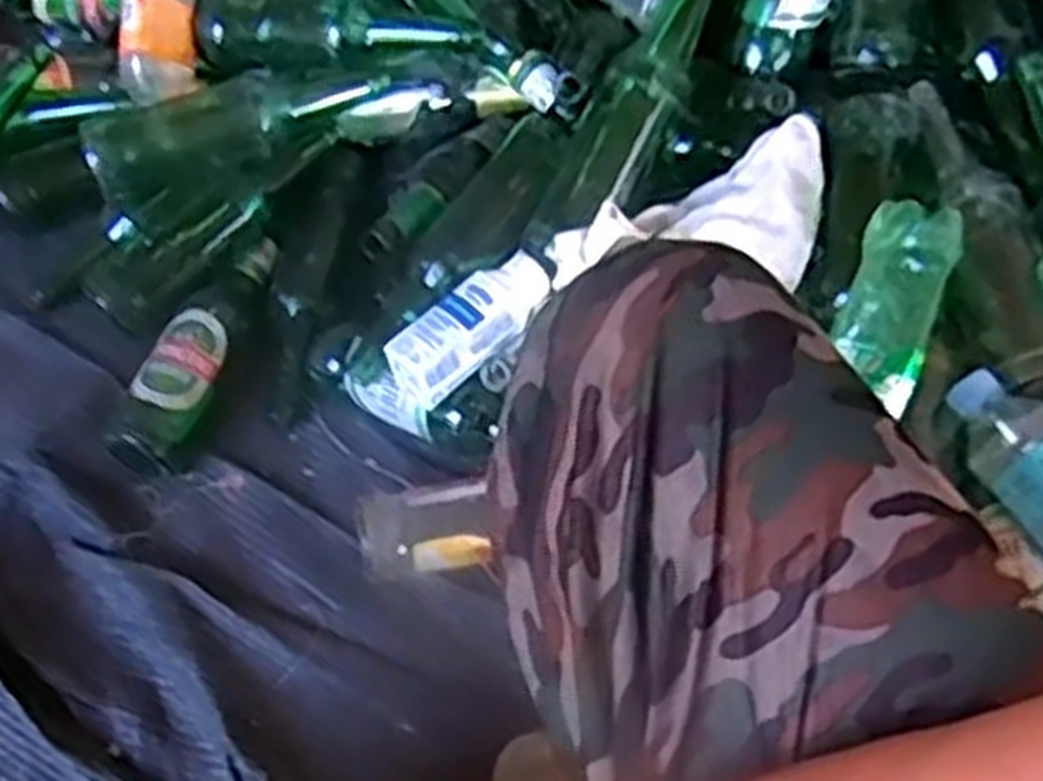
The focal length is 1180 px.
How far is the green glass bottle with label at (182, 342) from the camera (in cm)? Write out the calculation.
Edge pixels: (263, 236), (127, 464)
True size ≈ 22.6 cm
Size in pixels = √((263 - 127)² + (464 - 236)²) = 265 px
Depth = focal length × true size / size in pixels = 1180 × 22.6 / 265 = 100.6 cm
